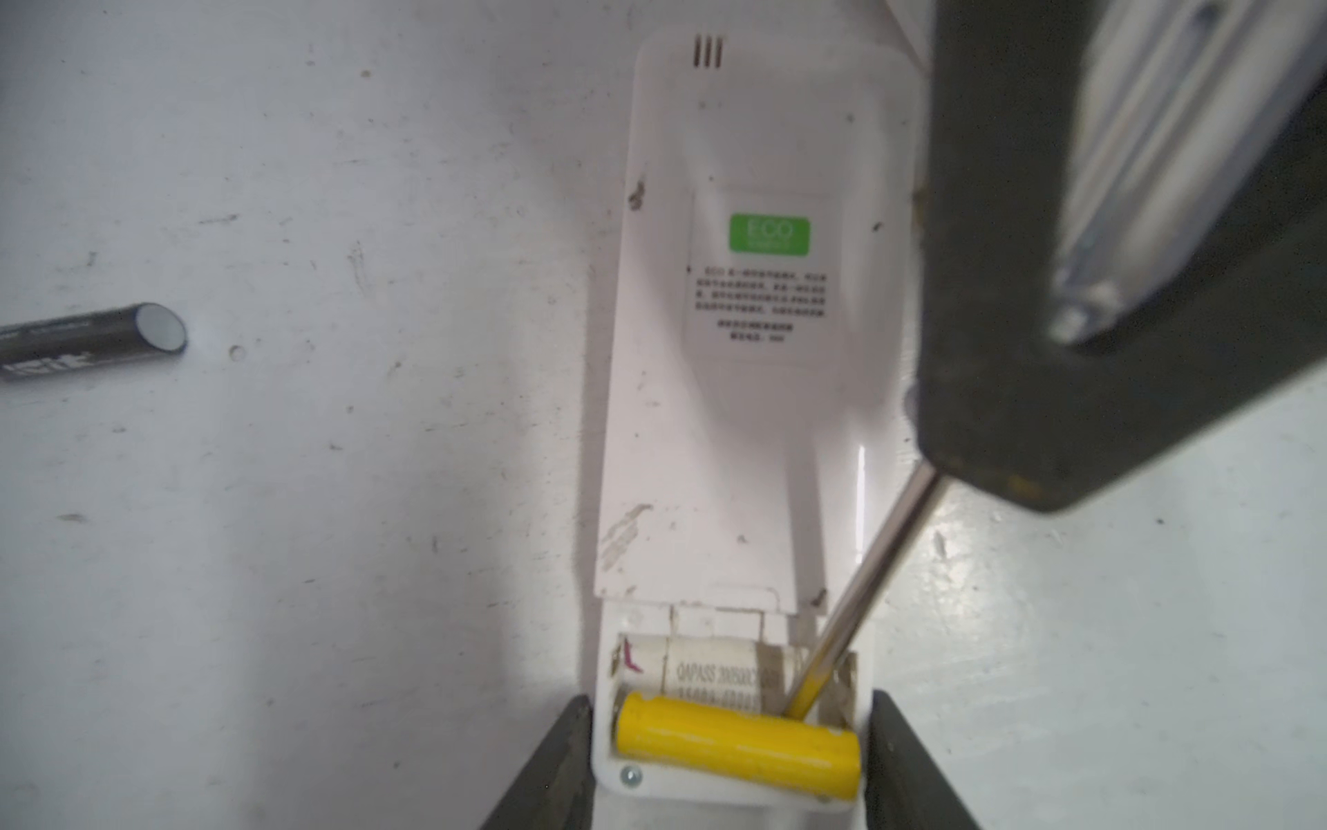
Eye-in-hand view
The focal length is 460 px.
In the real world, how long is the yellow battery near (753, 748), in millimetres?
about 43 mm
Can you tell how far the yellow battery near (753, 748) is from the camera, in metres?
about 0.083 m
